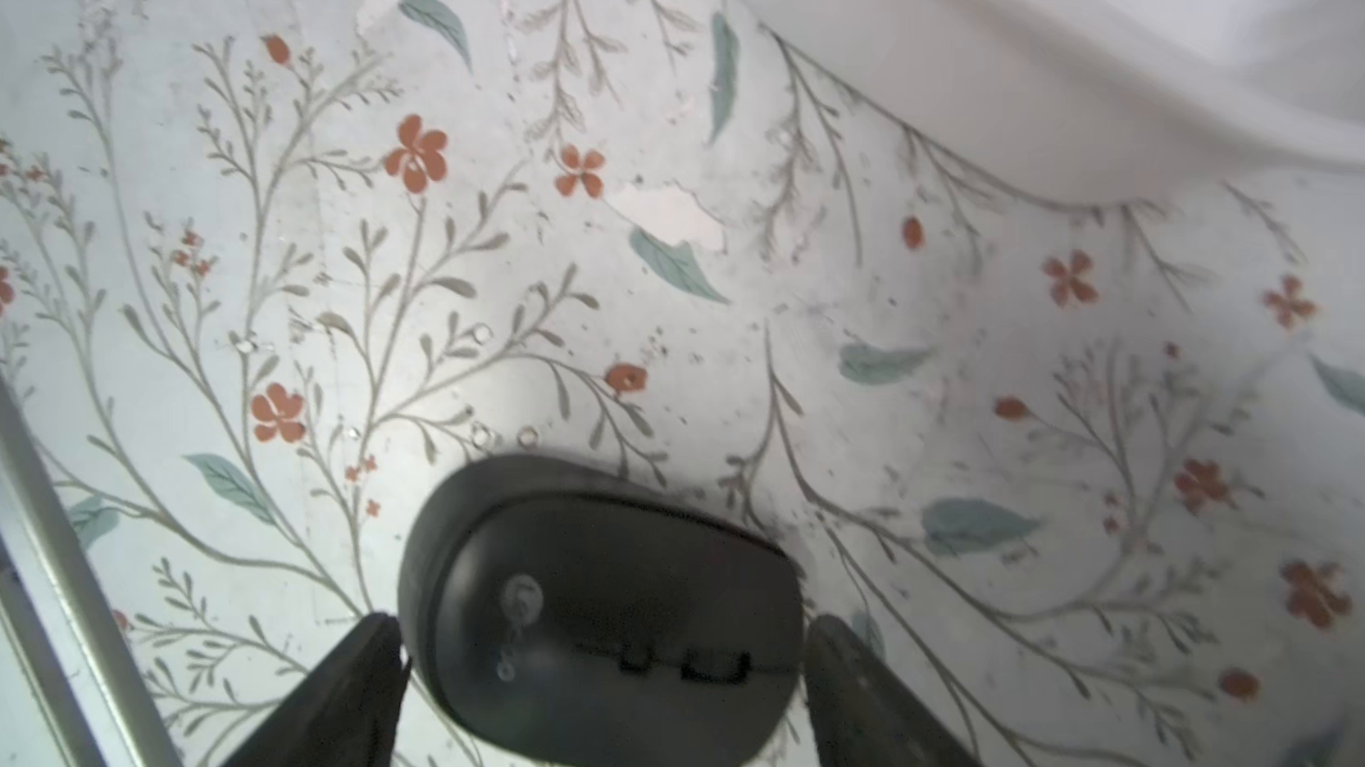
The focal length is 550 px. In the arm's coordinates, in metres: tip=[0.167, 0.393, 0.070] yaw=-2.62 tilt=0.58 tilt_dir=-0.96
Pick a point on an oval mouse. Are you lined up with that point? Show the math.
Oval mouse: pixel (589, 563)
Spot straight below the gripper: (611, 605)
Gap right in the image ~ -0.006 m
Gap up in the image ~ 0.008 m
Image right, in the arm's axes = (cos(yaw), sin(yaw)) = (cos(-2.62), sin(-2.62)) = (-0.867, -0.498)
Image up, in the arm's axes = (-sin(yaw), cos(yaw)) = (0.498, -0.867)
Move = gap right * image right + gap up * image up = -0.006 * (-0.867, -0.498) + 0.008 * (0.498, -0.867) = (0.009, -0.004) m
Target = tip + move = (0.167, 0.393) + (0.009, -0.004) = (0.176, 0.389) m
Length of the move = sqrt(0.009**2 + (-0.004)**2) = 0.010 m
Lined up (within 0.02 m)? 0.010 < 0.02, so yes
